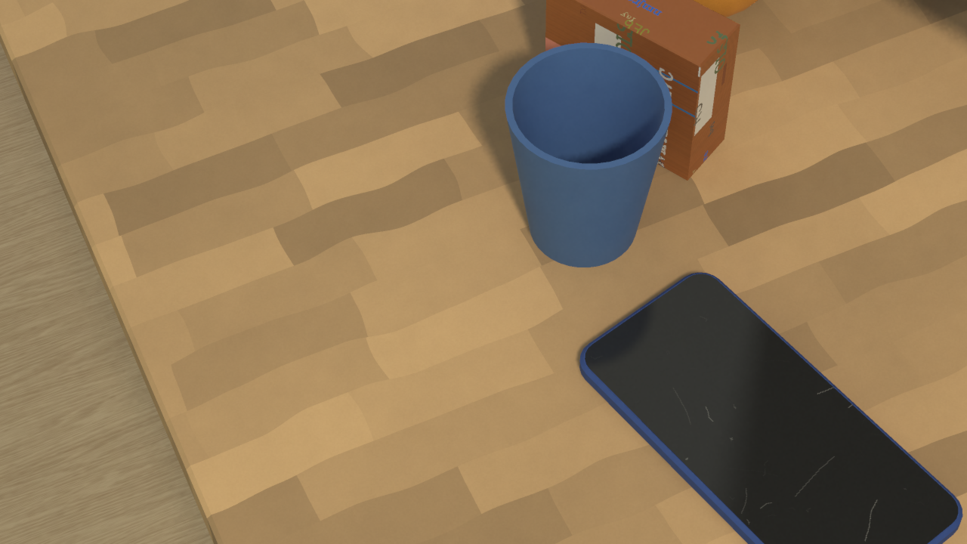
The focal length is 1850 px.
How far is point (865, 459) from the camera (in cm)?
72.8
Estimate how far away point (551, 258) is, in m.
0.796
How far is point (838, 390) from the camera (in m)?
0.748
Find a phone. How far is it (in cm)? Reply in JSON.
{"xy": [761, 426], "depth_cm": 73.7}
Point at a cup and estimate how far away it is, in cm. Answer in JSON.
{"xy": [586, 126], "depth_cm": 79.3}
